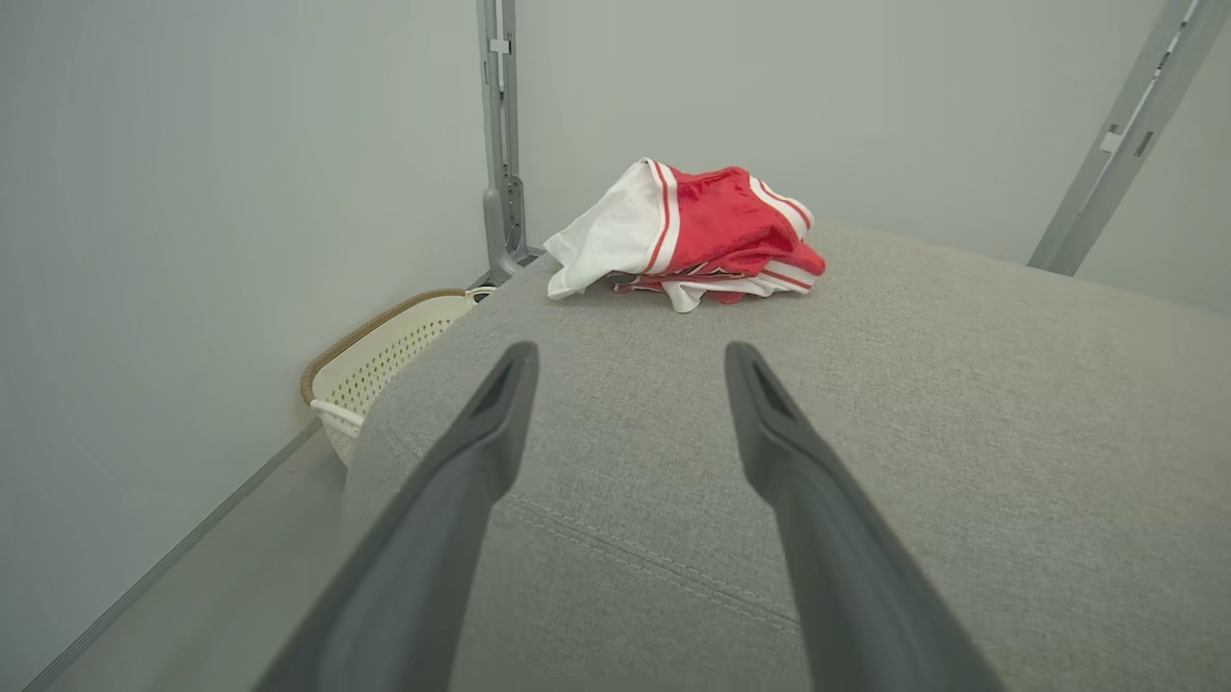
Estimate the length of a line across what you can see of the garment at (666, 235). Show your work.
Physical size ≈ 19.4 cm
Endpoints: (568, 226), (811, 249)
Size in pixels = √((811 - 568)² + (249 - 226)²) = 244 px
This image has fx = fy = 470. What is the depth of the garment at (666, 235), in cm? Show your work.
Depth = focal length · physical size / size in pixels = 470 · 19.4 / 244 = 37.4 cm
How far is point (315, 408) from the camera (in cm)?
51.7
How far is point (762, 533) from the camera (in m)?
0.226
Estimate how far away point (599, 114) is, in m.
0.895
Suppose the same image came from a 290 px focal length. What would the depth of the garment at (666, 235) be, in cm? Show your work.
Depth = focal length · physical size / size in pixels = 290 · 19.4 / 244 = 23.1 cm
